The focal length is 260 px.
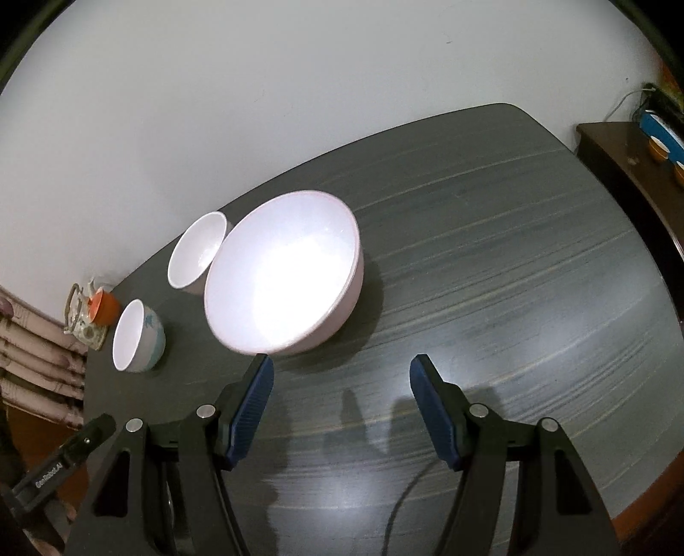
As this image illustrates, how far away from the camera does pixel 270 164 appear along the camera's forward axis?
0.385 m

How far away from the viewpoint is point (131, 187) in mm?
332

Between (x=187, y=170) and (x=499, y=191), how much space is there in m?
0.454

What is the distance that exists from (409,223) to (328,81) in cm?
24.1

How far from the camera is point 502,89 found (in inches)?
11.79

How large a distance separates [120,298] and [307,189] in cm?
52.1

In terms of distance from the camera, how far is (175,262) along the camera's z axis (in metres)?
0.316

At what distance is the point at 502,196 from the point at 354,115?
249 mm

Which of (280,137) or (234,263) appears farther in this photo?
(280,137)

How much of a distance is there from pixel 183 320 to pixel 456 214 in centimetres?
38.3

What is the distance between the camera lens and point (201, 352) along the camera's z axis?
0.295 meters

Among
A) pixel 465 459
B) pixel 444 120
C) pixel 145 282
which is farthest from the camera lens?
pixel 145 282

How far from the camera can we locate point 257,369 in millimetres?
98

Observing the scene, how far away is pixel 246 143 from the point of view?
345mm

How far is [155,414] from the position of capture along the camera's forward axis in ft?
0.922

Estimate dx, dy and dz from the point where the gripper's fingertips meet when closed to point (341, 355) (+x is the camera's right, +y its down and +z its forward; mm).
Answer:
(-2, 25, 105)

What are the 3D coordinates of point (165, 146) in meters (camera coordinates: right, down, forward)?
(-0.280, -0.222, 0.301)

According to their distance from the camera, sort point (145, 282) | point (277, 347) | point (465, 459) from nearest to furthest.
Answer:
1. point (465, 459)
2. point (277, 347)
3. point (145, 282)

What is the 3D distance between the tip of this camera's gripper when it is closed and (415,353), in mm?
105

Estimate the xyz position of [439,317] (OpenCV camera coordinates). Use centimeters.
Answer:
(8.4, 2.6, 21.8)

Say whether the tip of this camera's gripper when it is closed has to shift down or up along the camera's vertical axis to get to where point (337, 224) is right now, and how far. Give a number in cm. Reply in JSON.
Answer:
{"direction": "up", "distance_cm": 8.8}

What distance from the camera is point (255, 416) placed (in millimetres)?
87

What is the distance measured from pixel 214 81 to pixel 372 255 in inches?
12.74

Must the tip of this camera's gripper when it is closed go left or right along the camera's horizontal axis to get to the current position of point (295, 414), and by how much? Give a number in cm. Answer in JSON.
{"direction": "left", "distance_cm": 4.6}

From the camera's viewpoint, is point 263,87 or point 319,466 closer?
point 319,466

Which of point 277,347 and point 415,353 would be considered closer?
point 277,347

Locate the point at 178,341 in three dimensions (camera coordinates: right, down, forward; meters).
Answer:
(-0.235, 0.077, 0.319)
